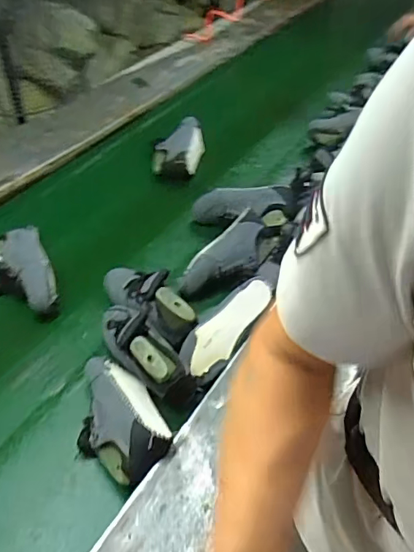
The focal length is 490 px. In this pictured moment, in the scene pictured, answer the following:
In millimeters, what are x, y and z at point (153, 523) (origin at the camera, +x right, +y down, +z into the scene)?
(-82, 375, 726)

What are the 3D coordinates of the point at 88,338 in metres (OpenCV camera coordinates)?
(-0.254, 0.135, 1.054)

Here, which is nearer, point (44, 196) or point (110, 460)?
point (110, 460)

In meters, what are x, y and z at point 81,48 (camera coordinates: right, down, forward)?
(-0.631, -1.148, 2.580)

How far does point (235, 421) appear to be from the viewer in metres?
0.40

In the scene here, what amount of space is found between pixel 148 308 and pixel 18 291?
11.88 inches

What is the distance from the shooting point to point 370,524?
43.8 cm

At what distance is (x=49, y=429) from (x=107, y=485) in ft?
0.53

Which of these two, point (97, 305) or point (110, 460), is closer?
point (110, 460)

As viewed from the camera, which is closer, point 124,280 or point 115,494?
point 115,494

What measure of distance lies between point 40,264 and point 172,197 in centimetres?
46.4

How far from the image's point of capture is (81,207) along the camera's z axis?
1.35m

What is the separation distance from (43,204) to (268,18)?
4.630ft

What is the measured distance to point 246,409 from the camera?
0.40m

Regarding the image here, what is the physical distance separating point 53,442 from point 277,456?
2.010ft

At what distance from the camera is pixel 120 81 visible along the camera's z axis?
1.72 meters

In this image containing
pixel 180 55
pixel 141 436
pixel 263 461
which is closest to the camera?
pixel 263 461

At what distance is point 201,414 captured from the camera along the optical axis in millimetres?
847

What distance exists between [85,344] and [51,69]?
1844 millimetres

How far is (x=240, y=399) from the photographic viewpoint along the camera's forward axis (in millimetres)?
406

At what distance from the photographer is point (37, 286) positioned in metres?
1.05

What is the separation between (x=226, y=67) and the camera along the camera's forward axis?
1886 millimetres

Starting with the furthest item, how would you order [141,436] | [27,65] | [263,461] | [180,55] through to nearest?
1. [27,65]
2. [180,55]
3. [141,436]
4. [263,461]
